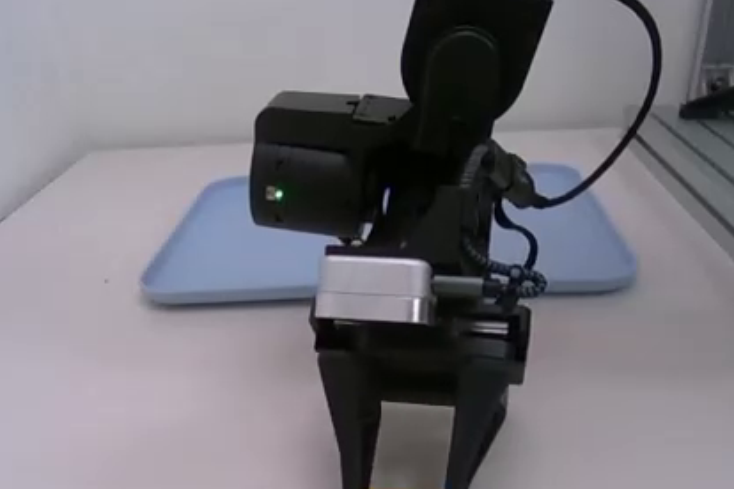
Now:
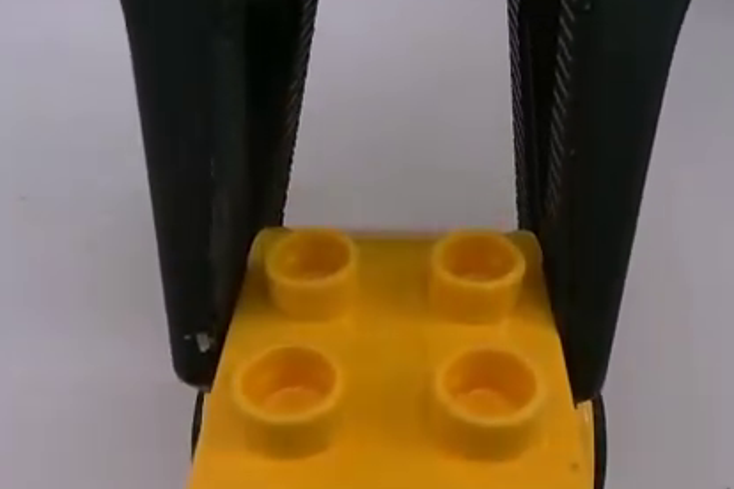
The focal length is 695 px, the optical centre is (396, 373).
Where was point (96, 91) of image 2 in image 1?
[247, 443]
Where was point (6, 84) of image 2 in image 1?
[190, 436]
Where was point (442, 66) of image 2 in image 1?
hidden
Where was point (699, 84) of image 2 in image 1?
[622, 441]
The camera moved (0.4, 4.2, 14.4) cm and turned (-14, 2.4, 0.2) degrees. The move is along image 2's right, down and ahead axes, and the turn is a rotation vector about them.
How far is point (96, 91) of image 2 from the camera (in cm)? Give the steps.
Same point in image 1: (247, 443)
Lens distortion: small
Corrected for the turn = (247, 443) rotated by (14, -2.4, -0.2) degrees = (215, 273)
Shift in y = 273 - 91 = 182 px
Pixels from centre = 273 - 373 = -100 px
Depth = (focal length × move down - pixels from centre × move ahead) / shift = (695 × 4.2 - (-100) × 14.4) / 182 = (2919 - (-1440)) / 182 = 4359 / 182 = 24.0 cm
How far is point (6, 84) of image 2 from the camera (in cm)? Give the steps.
Same point in image 1: (190, 436)
Lens distortion: small
Corrected for the turn = (190, 436) rotated by (14, -2.4, -0.2) degrees = (156, 266)
Shift in y = 266 - 84 = 182 px
Pixels from centre = 266 - 373 = -107 px
Depth = (focal length × move down - pixels from centre × move ahead) / shift = (695 × 4.2 - (-107) × 14.4) / 182 = (2919 - (-1540.8)) / 182 = 4459.8 / 182 = 24.5 cm
